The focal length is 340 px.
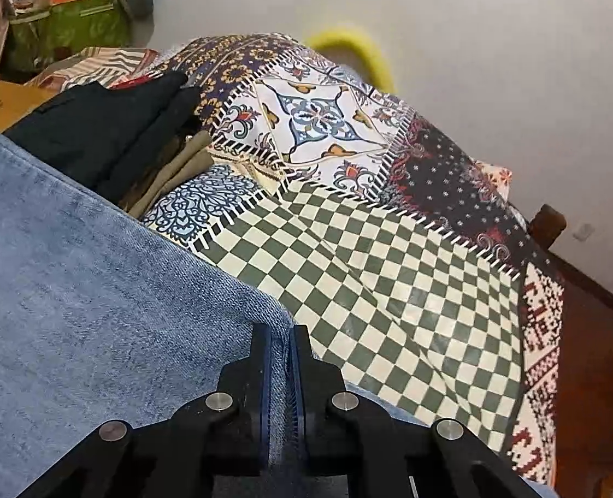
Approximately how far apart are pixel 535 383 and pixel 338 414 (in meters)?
0.253

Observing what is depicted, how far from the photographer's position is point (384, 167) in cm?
35.8

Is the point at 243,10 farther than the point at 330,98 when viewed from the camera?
Yes

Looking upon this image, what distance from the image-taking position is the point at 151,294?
128 millimetres

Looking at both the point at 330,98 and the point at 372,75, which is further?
the point at 372,75

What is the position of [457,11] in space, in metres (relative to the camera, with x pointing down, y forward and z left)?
(-0.775, 0.819, -0.515)

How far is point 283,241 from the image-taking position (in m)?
0.232

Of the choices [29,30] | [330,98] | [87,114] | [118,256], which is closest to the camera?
[118,256]

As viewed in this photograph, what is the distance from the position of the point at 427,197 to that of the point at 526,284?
14.1 cm

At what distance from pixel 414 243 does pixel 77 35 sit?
1426 mm

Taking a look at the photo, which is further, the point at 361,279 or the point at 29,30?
the point at 29,30

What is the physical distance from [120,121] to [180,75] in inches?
3.46

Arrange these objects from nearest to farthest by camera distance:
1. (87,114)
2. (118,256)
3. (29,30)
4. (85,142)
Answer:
(118,256), (85,142), (87,114), (29,30)

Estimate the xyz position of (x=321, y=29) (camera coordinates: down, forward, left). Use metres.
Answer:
(-0.786, 1.022, -0.072)

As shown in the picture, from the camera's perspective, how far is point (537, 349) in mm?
250

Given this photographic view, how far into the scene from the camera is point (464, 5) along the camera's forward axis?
79.5 centimetres

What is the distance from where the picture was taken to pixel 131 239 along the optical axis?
137mm

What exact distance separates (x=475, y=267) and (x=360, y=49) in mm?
1038

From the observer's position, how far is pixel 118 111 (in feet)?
0.798

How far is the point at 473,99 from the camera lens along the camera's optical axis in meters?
1.007

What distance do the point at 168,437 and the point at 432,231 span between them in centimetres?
29.3

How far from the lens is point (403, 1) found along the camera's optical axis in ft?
2.832

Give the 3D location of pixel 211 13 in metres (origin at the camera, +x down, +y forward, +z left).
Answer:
(-0.950, 1.065, 0.356)
